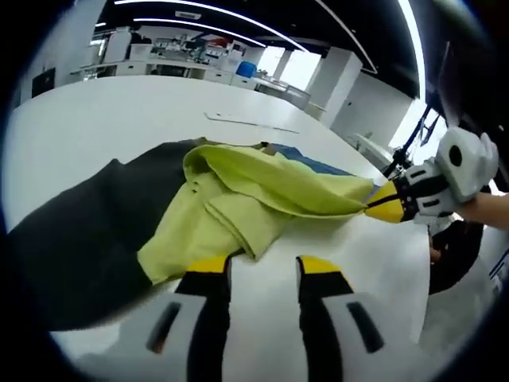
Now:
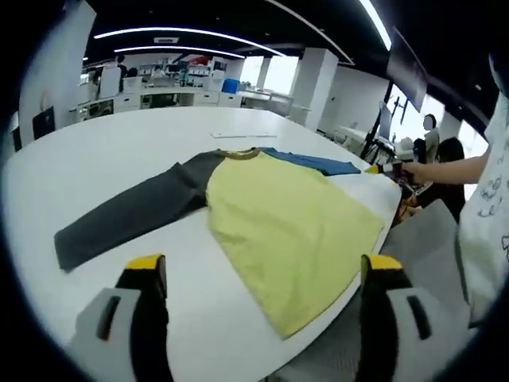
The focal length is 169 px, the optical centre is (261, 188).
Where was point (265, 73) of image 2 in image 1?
[283, 65]
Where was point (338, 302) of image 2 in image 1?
out of view
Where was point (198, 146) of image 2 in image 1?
[174, 129]
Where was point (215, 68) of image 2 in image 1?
[233, 49]
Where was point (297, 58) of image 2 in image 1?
[319, 56]
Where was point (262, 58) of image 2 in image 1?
[282, 50]
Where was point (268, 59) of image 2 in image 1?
[289, 52]
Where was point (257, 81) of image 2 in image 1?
[274, 72]
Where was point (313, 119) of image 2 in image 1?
[327, 121]
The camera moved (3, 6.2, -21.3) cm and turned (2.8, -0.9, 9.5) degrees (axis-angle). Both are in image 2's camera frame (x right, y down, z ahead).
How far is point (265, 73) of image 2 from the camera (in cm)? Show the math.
Same point in image 1: (283, 65)
Lens distortion: too large to triangulate
Depth by eye: about 540.2 cm
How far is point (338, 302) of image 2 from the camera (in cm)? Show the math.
Same point in image 1: out of view, so can't triangulate
Depth by eye: about 17.8 cm
